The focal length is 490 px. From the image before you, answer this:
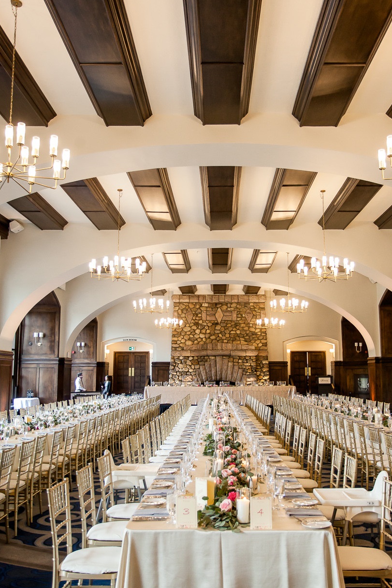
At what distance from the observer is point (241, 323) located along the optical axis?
22129 millimetres

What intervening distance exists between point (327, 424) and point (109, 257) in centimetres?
680

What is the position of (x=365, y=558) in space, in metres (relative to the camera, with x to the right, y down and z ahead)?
(1.14, 1.78, 3.20)

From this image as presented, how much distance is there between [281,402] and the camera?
15229mm

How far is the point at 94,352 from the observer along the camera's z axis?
2116 centimetres

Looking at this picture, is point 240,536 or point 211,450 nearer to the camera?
point 240,536

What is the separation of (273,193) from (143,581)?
800 centimetres

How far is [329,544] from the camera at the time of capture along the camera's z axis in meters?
2.83

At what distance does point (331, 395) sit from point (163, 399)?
6.49 m

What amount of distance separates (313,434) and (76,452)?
3.69 metres

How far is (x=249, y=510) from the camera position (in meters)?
3.00

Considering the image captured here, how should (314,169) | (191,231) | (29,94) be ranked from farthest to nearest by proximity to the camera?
(191,231), (314,169), (29,94)

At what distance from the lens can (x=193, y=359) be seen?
2175cm

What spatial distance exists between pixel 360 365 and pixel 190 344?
7348mm

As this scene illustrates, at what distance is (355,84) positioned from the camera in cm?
576

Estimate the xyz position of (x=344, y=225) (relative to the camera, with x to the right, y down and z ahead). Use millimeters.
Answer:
(3602, -1655, 11825)

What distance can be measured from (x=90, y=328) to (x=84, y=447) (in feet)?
42.8

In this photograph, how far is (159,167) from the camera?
7.57 m

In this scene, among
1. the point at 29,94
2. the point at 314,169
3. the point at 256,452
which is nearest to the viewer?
the point at 256,452

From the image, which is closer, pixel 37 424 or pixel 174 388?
pixel 37 424

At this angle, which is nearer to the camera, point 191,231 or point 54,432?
point 54,432

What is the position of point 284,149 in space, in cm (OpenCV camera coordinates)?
(123, -199, 680)

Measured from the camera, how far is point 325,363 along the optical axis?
22214 millimetres
